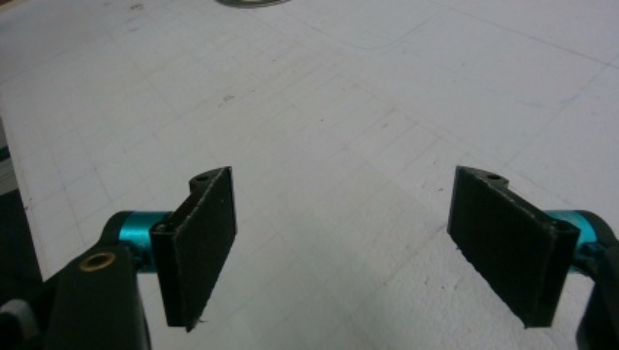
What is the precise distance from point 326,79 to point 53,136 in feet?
0.755

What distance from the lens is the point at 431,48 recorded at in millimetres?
258

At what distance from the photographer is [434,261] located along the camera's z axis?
158 mm

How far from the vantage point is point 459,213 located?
4.22 inches

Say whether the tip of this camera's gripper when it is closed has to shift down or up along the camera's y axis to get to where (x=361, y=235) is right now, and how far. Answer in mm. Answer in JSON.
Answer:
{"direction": "down", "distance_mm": 26}

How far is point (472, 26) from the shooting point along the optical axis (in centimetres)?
26.9

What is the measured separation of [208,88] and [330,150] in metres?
0.130

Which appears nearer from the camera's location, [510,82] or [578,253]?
[578,253]

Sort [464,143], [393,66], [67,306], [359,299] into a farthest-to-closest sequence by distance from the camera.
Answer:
[393,66]
[464,143]
[359,299]
[67,306]

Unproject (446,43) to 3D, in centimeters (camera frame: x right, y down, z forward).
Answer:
(11.3, -10.9, 26.1)

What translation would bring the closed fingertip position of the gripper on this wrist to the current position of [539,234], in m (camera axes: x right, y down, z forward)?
(0.041, 0.006, -0.044)

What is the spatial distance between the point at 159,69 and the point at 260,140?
5.87 inches

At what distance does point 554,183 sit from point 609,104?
7.9 cm

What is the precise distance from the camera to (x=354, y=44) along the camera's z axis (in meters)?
0.277

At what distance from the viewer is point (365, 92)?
238 mm

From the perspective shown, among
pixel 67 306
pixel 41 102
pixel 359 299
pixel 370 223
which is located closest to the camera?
pixel 67 306

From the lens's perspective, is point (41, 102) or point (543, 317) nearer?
point (543, 317)

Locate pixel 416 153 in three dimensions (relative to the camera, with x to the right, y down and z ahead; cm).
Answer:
(6.8, -1.3, 19.9)

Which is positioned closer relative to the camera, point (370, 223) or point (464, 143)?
point (370, 223)

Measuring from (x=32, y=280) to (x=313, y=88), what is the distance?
22.1cm

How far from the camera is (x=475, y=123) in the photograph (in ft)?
0.679

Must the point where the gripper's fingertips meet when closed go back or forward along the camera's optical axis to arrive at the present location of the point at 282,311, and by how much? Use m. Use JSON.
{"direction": "forward", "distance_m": 0.042}

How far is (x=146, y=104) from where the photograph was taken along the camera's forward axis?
0.880ft

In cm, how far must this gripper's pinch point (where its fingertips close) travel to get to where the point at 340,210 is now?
7.3

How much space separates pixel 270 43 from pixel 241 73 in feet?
0.155

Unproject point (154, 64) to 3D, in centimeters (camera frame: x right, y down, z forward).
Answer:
(-14.9, -10.6, 30.3)

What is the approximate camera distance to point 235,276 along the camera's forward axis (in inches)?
6.63
